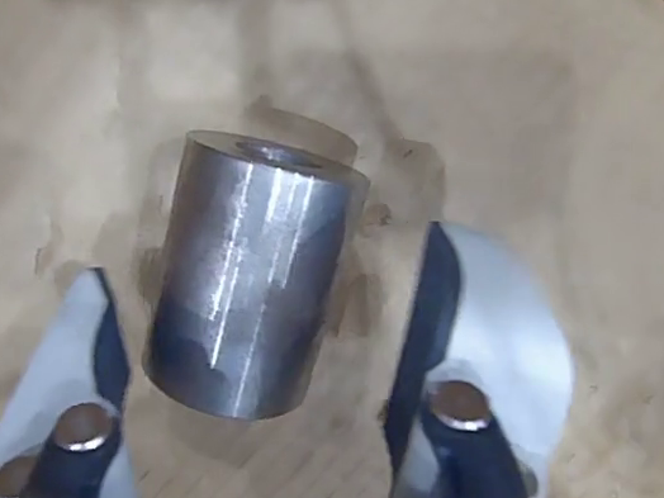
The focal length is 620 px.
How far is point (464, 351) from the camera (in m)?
0.09
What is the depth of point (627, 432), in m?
0.17
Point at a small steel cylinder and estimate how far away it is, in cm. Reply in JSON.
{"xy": [255, 270], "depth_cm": 10.5}
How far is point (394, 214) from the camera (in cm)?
14.6
